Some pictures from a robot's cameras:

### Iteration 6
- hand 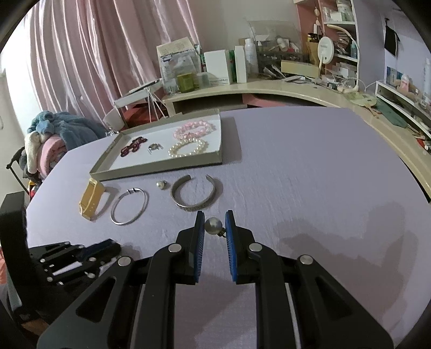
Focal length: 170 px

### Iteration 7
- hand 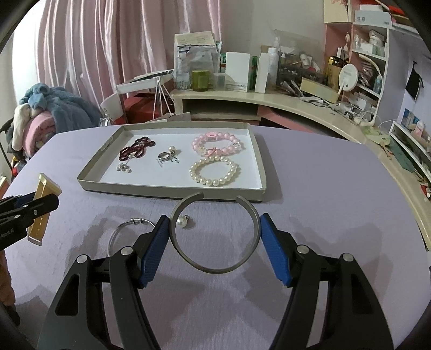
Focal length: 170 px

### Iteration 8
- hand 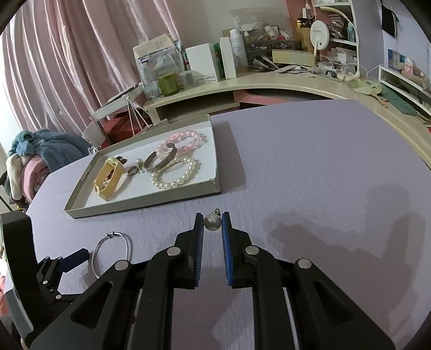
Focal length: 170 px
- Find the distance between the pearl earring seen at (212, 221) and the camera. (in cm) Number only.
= 12.0
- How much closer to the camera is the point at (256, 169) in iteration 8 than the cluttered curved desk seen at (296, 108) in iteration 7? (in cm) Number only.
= 34.7
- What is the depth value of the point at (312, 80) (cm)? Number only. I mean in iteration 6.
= 65.4
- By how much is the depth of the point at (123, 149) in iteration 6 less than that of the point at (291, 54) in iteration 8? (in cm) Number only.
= 24.0
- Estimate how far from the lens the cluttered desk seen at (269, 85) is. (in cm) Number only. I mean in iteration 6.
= 65.2
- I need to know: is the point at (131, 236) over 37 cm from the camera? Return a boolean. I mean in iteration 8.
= false
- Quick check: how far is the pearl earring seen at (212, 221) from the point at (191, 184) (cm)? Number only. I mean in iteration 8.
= 8.3
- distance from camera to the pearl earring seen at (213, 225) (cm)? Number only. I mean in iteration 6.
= 11.5
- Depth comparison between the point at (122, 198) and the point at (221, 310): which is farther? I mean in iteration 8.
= point at (122, 198)
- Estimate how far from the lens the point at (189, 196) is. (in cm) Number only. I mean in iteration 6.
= 23.7
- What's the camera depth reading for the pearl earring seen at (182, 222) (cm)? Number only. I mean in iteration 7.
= 18.7
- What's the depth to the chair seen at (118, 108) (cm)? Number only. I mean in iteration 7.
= 59.7
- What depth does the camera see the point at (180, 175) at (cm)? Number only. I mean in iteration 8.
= 25.5
